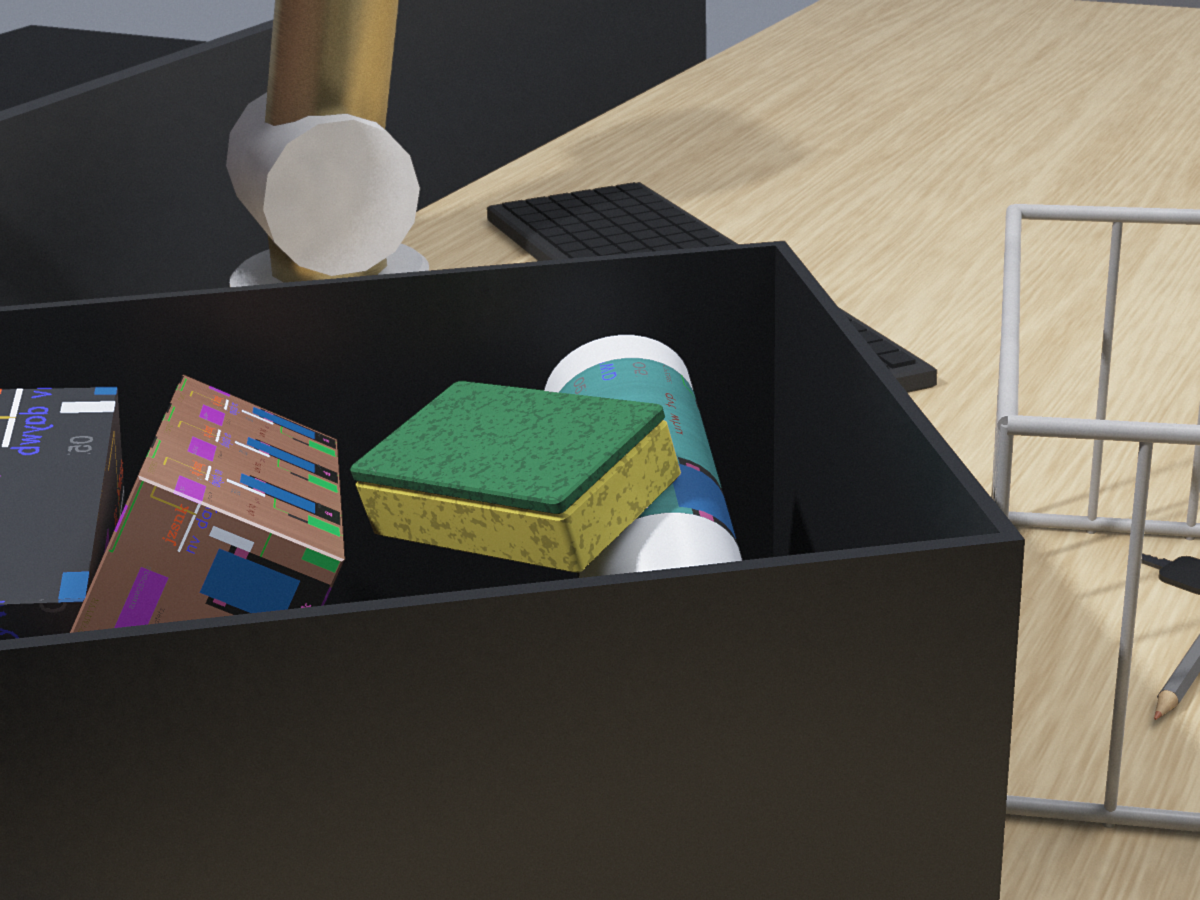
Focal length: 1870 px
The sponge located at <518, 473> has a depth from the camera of 68.7 cm.
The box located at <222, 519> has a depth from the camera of 59.5 cm.
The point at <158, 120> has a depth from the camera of 147.5 cm.
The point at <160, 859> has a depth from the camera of 58.1 cm.
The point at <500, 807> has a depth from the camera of 59.3 cm.
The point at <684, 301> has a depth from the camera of 85.1 cm.
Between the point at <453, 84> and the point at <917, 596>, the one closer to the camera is the point at <917, 596>.
